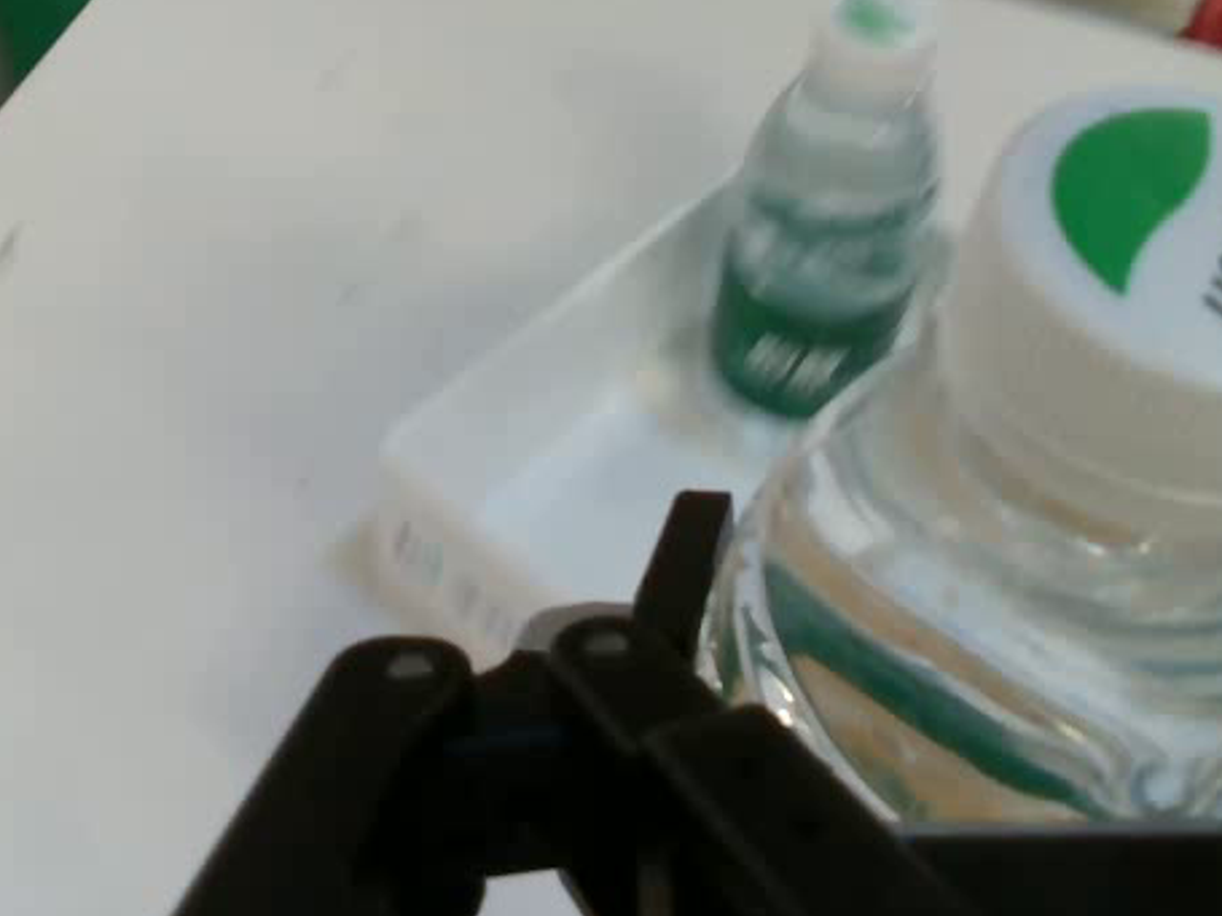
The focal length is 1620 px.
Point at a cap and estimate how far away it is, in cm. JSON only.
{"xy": [874, 44], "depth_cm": 41.8}
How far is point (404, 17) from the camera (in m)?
0.70
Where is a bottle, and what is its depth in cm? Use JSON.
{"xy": [839, 178], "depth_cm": 44.2}
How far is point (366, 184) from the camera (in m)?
0.63
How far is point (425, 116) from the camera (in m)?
0.66
